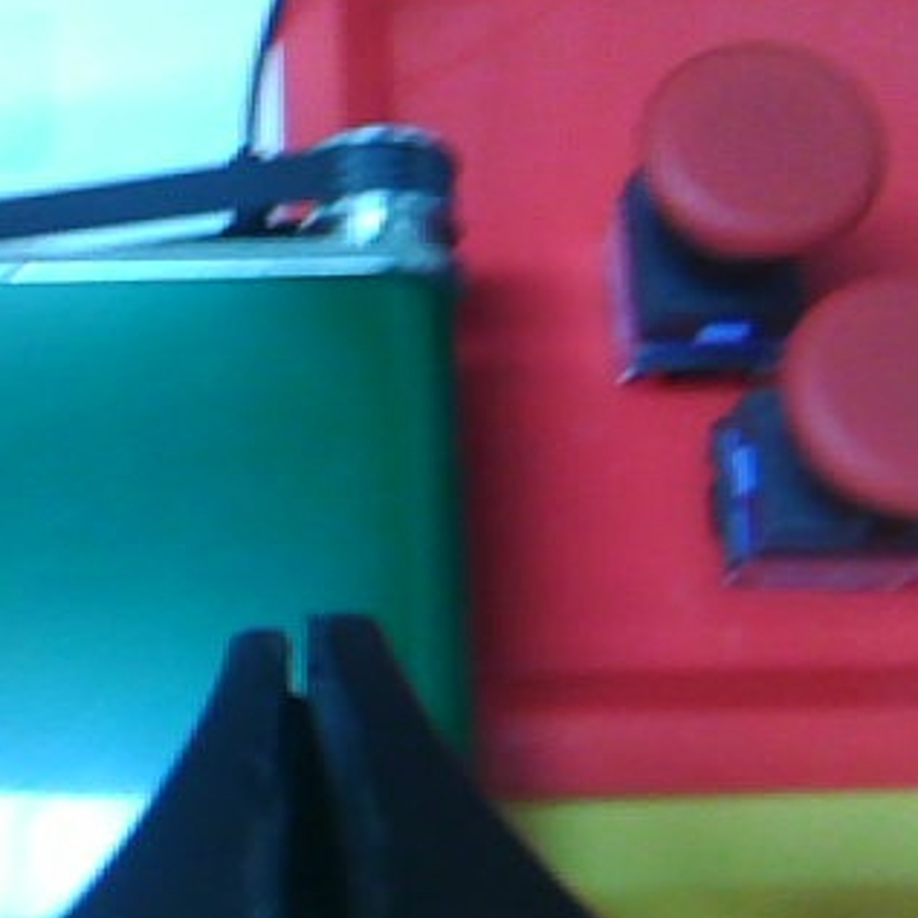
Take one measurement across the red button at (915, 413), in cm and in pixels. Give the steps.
Actual span ≈ 3.6 cm
Edge pixels: (915, 279), (915, 519)
Span in pixels = 519 − 279 = 240 px
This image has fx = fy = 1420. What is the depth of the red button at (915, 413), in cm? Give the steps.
Distance from the camera = focal length × actual span ÷ span in pixels = 1420 × 3.6 ÷ 240 = 21.3 cm
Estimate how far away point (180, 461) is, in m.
0.221
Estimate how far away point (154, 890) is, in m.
0.076
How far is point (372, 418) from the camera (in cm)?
22.2
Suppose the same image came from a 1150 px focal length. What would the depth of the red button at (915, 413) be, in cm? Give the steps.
Distance from the camera = focal length × actual span ÷ span in pixels = 1150 × 3.6 ÷ 240 = 17.2 cm
